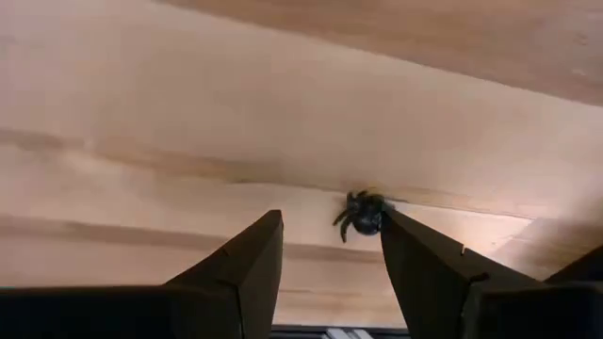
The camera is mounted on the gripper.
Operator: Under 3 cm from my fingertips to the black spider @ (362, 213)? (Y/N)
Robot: Y
